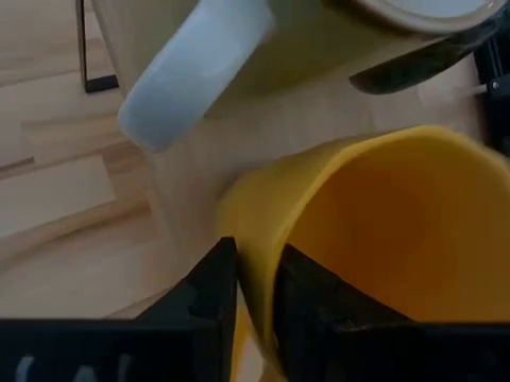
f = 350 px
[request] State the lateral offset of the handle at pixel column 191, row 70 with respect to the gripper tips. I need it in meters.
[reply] left 0.017 meters
